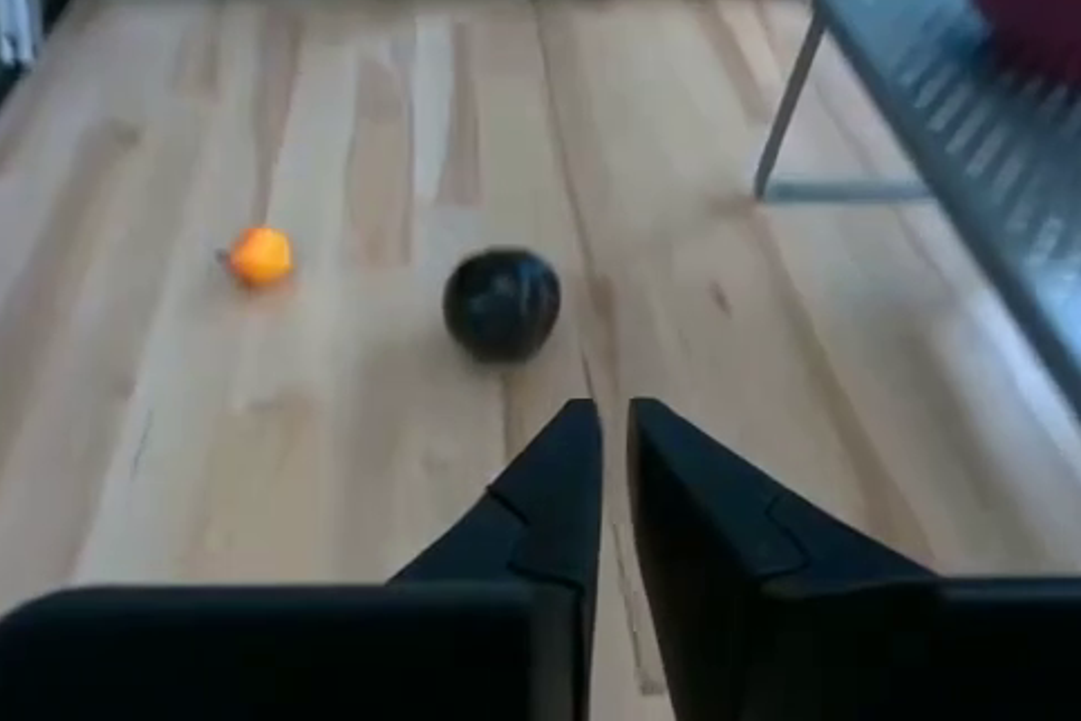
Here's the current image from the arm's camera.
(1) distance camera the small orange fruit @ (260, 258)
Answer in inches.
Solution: around 15.4 in
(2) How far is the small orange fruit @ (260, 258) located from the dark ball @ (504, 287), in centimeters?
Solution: around 14.5 cm
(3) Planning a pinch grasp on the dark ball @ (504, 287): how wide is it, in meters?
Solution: around 0.055 m
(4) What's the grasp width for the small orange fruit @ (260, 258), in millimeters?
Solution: around 34 mm
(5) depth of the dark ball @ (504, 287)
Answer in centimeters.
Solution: around 34.2 cm
